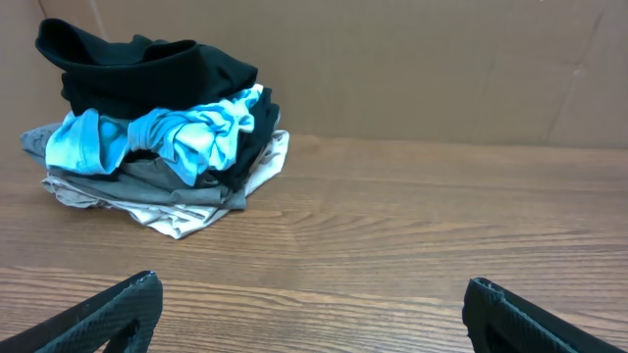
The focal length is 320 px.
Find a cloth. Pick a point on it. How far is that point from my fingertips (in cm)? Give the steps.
Where the fingertips would meet: pixel (311, 289), depth ≈ 9.5 cm
Cloth: pixel (190, 135), depth ≈ 34.3 cm
Forward = object depth - fingertip depth = 34.3 - 9.5 = 24.8 cm
Right of the fingertips ≈ -13.3 cm
Down from the fingertips ≈ -7.8 cm
Total distance = √(forward² + right² + down²) = √(24.8² + (-13.3)² + (-7.8)²) = 29.2 cm
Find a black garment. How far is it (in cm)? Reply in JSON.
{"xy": [142, 75], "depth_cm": 30.3}
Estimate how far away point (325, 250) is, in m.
0.35
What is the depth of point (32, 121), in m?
0.56
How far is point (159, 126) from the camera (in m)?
0.33
